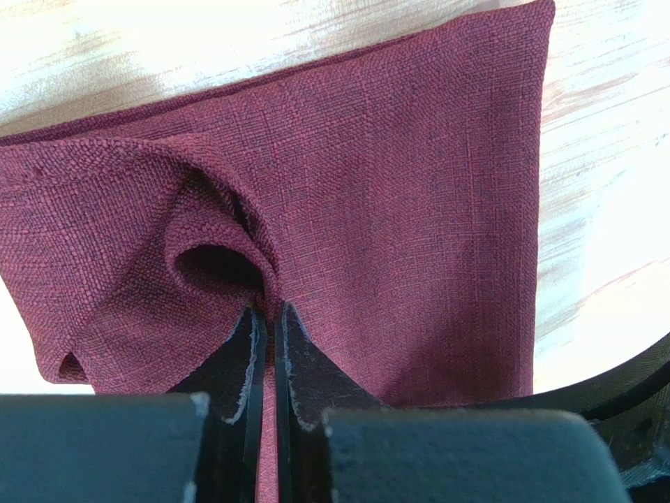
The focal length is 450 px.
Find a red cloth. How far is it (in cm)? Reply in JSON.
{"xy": [333, 175], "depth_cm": 14.3}
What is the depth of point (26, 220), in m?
0.116
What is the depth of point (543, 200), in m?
0.177
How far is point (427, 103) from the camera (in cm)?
14.3
